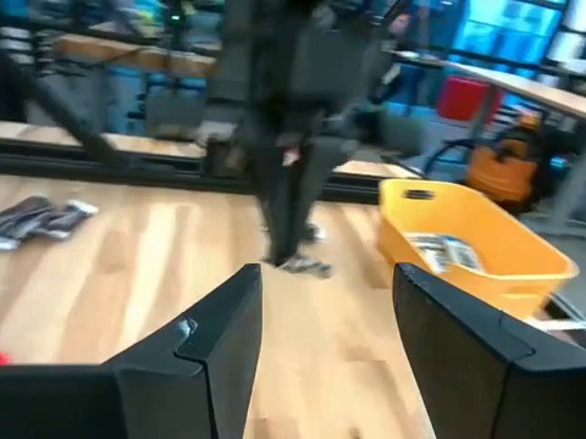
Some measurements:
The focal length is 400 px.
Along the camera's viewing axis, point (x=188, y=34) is 163.6 cm out.
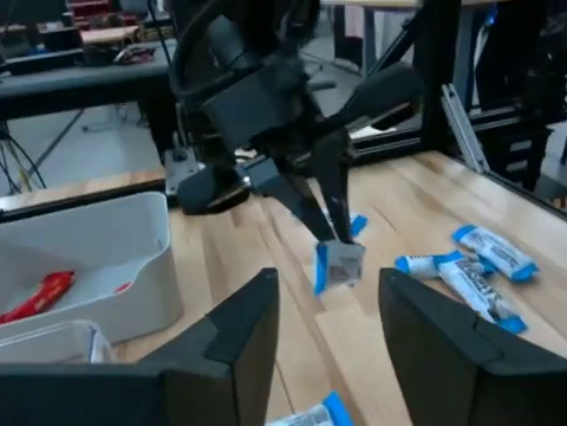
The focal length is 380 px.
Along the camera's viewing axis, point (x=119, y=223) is 42.6 cm out.
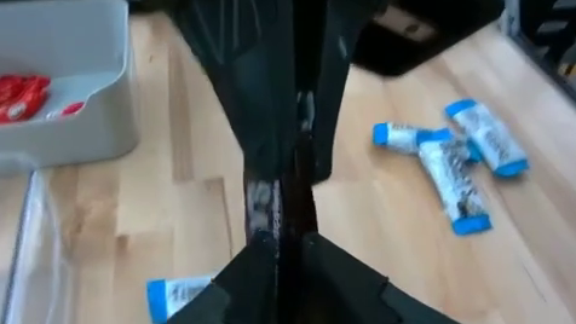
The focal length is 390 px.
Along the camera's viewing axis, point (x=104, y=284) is 26.0 cm out.
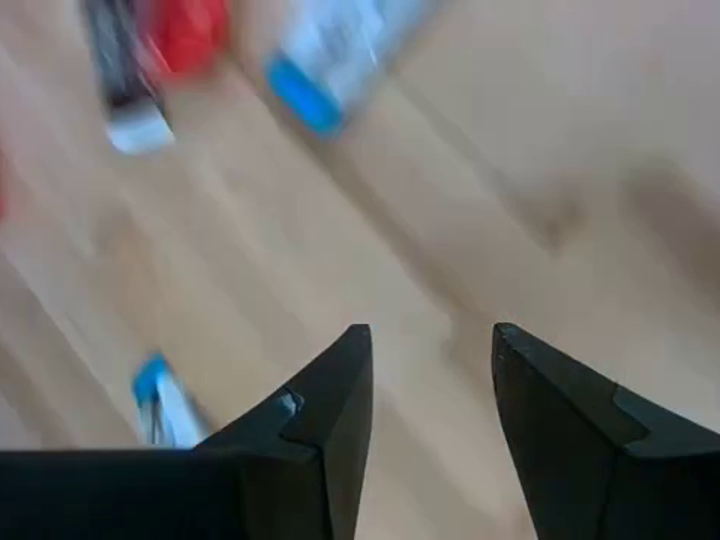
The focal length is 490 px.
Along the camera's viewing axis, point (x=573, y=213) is 15.2 cm out.
